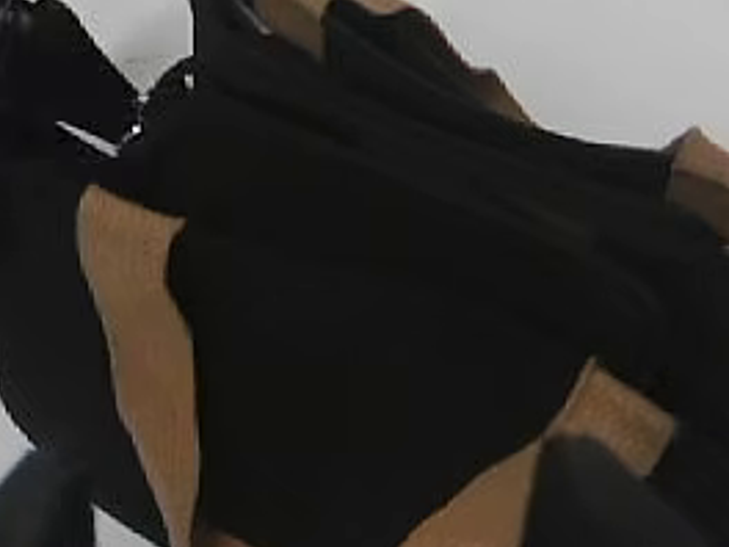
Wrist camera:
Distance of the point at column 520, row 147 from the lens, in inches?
13 inches
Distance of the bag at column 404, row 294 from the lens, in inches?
13 inches
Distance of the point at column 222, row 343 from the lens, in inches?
14 inches
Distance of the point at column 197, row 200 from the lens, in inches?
13 inches
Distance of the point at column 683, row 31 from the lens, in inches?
22 inches
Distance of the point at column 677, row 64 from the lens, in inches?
21 inches
